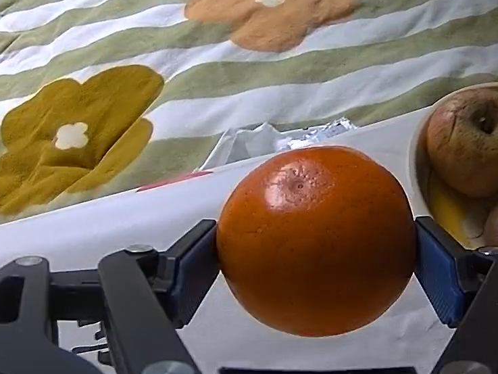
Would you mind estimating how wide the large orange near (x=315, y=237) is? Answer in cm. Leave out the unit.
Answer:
5.3
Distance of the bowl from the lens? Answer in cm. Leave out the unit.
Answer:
33.2
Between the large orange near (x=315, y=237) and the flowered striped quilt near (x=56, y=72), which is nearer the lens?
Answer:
large orange
